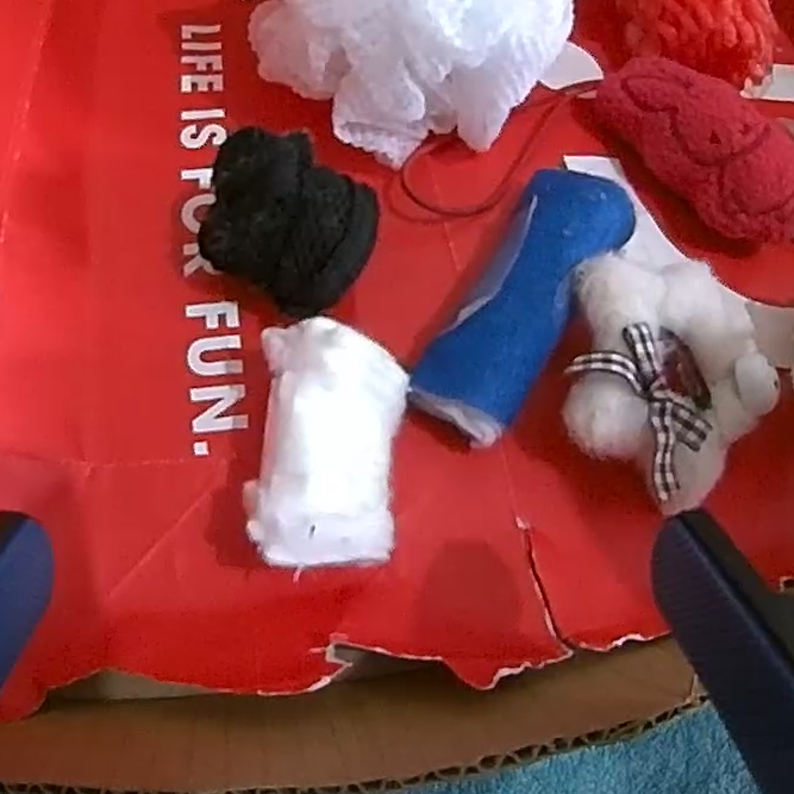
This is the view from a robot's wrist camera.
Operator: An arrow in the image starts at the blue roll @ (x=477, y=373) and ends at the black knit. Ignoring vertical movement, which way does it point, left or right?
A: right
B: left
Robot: B
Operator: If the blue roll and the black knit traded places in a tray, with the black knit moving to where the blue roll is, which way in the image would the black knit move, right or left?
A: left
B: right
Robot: B
